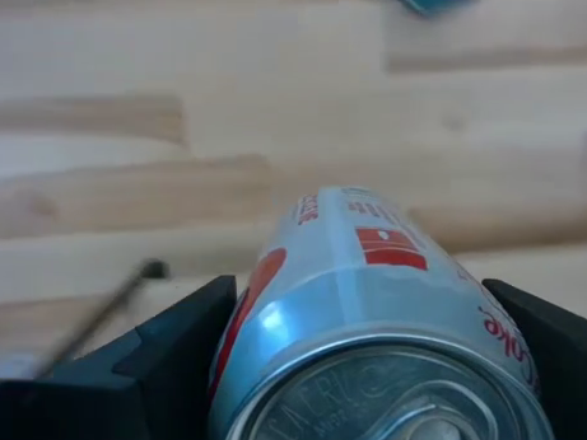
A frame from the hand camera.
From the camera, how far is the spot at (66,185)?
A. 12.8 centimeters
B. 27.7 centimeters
B. 27.7 centimeters
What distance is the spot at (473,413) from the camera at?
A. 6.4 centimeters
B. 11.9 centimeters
A. 6.4 centimeters
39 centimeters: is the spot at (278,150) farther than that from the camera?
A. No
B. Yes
A. No
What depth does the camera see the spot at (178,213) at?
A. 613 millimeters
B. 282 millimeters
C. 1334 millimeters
B. 282 millimeters
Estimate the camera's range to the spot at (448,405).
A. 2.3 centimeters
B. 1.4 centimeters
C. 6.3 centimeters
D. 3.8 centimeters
C. 6.3 centimeters
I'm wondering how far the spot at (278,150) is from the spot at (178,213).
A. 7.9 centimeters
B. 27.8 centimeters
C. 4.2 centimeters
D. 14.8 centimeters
A. 7.9 centimeters
